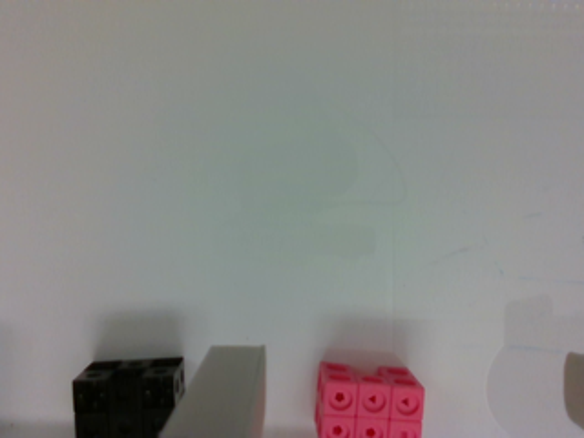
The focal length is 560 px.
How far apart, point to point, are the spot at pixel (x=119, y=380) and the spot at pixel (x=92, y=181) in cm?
12.3
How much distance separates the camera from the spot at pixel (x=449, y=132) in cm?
36.4
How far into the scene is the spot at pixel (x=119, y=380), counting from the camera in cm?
32.6
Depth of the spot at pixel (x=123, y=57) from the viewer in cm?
35.4
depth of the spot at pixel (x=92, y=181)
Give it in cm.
35.5
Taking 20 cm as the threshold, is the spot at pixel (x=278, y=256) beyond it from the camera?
yes
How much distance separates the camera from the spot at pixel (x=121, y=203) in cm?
35.6
